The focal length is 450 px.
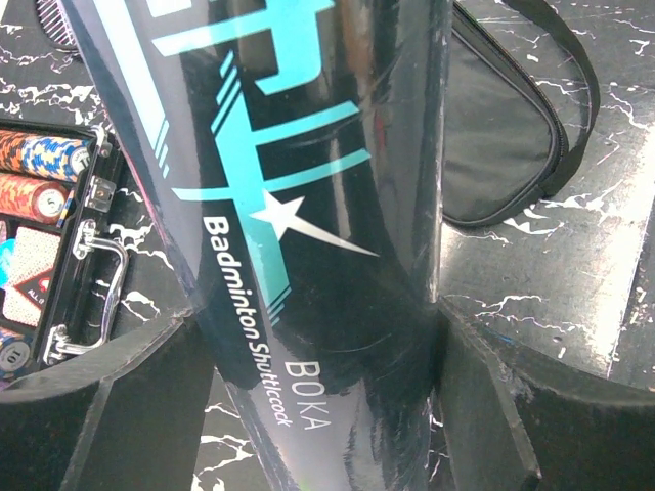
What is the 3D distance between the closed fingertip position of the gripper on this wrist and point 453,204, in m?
0.175

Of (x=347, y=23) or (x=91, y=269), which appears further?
(x=91, y=269)

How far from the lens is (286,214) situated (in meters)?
0.078

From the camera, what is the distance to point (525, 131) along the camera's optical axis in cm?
28.1

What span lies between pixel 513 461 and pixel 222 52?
0.083 meters

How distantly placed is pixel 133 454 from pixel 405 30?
0.090m

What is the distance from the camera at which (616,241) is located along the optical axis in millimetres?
273

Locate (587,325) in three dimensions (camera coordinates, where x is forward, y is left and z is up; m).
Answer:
(0.271, -0.161, -0.050)

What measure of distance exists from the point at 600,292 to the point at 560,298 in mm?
23

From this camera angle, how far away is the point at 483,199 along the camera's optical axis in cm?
28.6

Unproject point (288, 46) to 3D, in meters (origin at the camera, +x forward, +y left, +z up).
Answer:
(0.064, 0.006, 0.029)

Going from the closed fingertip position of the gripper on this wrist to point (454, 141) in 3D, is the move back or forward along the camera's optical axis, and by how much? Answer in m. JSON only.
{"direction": "forward", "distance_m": 0.152}

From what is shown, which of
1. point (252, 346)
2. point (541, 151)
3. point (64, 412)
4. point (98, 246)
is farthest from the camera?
point (98, 246)

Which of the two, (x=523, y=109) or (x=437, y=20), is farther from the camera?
(x=523, y=109)

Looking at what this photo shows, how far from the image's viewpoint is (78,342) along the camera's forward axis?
1.332 ft

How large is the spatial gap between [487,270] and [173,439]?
24.3cm

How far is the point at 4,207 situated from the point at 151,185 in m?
0.436

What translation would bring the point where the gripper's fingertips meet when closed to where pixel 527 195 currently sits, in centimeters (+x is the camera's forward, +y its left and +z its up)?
(12.8, -12.7, 5.0)

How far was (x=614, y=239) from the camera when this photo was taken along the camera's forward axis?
0.897 ft

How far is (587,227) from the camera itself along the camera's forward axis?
0.280 m

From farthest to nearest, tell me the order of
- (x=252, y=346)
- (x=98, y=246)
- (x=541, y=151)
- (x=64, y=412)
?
(x=98, y=246) > (x=541, y=151) > (x=252, y=346) > (x=64, y=412)

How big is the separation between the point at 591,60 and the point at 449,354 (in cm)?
27.4

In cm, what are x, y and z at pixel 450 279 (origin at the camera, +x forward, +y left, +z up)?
(30.5, -8.5, -2.4)

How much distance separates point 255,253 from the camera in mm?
83

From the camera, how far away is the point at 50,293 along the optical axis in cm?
38.1

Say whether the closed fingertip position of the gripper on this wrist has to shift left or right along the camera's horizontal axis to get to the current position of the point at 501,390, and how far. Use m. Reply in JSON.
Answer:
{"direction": "right", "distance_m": 0.035}
